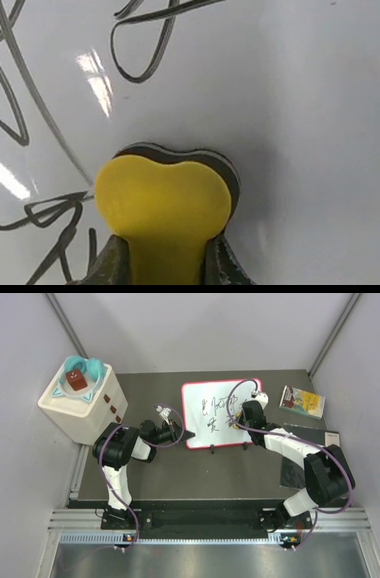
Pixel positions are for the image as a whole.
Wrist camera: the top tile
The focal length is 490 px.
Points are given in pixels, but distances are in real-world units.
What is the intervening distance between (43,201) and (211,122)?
0.058m

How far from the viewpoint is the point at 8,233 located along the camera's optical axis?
0.514ft

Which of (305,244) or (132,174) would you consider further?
(305,244)

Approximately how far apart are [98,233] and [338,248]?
79 millimetres

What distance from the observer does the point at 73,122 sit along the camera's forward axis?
142mm

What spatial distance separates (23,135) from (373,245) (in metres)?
0.116

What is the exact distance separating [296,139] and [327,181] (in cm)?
1.8

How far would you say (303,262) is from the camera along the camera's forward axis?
16.3 centimetres

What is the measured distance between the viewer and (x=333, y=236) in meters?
0.159

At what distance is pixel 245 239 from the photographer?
0.519 feet

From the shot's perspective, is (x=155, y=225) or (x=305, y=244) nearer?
(x=155, y=225)

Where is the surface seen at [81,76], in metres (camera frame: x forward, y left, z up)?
(0.137, 0.030, 0.018)

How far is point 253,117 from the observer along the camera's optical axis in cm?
14.3

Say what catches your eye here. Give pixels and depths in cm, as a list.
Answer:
- yellow eraser [161,206]: 12.7 cm

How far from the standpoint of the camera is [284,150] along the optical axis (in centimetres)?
14.7

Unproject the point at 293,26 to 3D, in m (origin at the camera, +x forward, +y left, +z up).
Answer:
(0.134, -0.027, 0.031)

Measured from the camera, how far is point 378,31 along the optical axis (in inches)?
5.31

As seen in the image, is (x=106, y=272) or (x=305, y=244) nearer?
(x=106, y=272)
